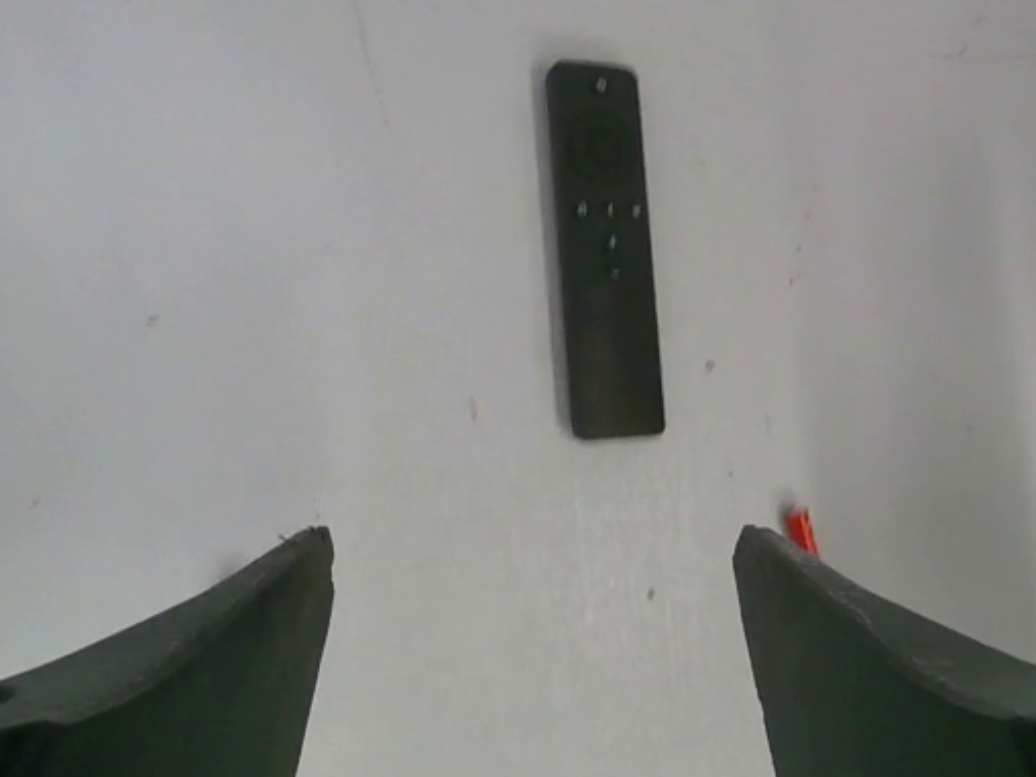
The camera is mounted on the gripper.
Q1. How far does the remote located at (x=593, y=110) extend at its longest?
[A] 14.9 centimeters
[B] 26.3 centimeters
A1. [A]

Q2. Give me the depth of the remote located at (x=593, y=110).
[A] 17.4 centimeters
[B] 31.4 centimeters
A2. [B]

